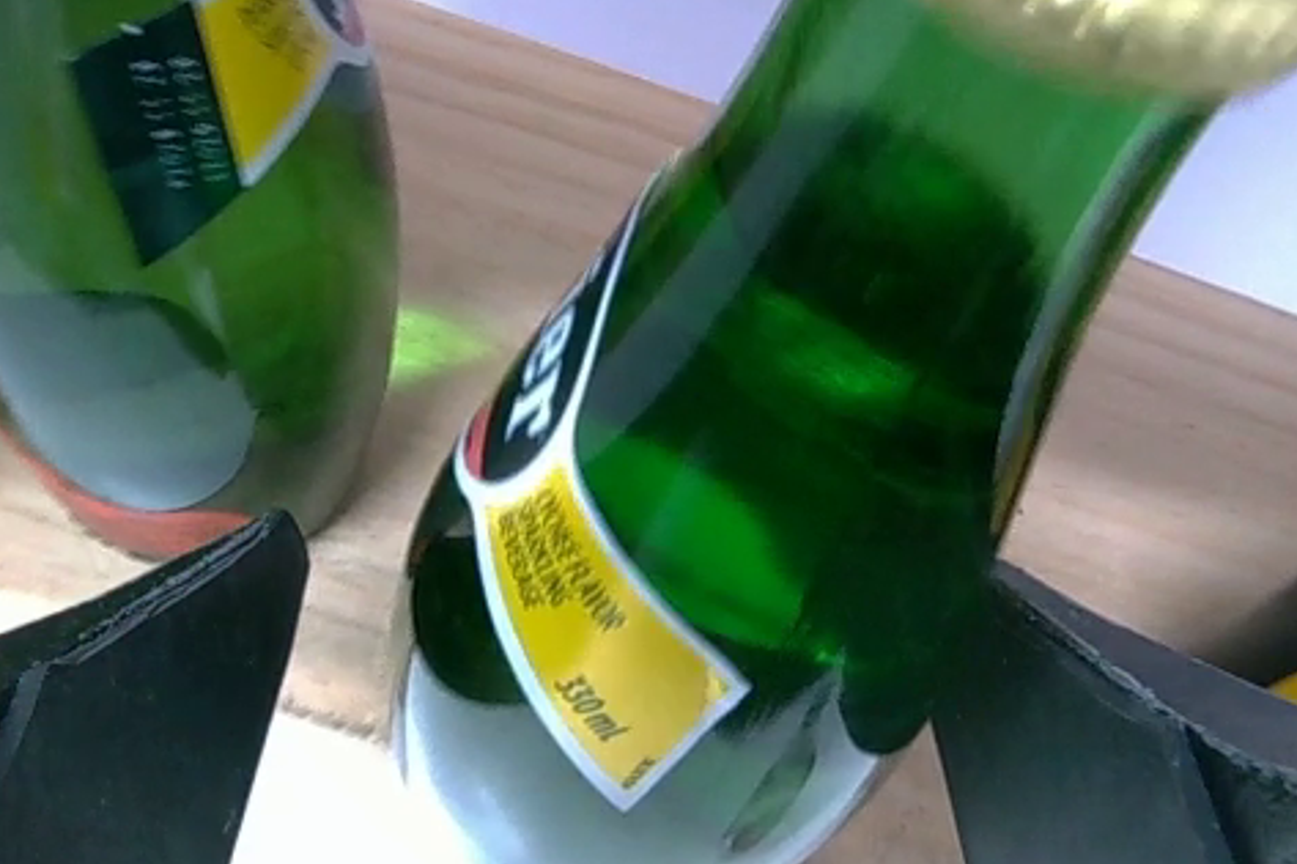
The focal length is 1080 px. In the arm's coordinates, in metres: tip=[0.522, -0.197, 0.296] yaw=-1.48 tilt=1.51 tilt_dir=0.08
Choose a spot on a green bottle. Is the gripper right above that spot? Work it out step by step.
Green bottle: pixel (141, 127)
Where the gripper would land: (603, 548)
Offset right in the image ≈ -0.062 m
Offset up in the image ≈ 0.022 m
Image right, in the arm's axes = (cos(yaw), sin(yaw)) = (cos(-1.48), sin(-1.48)) = (0.091, -0.996)
Image up, in the arm's axes = (-sin(yaw), cos(yaw)) = (0.996, 0.091)
Move = offset right × image right + offset up × image up = -0.062 × (0.091, -0.996) + 0.022 × (0.996, 0.091) = (0.016, 0.064) m
New position = tip + move = (0.522, -0.197) + (0.016, 0.064) = (0.538, -0.133) m
Length of the move = √(0.016² + 0.064²) = 0.066 m
Lined up (within 0.02 m)? 0.066 ≥ 0.02, so no
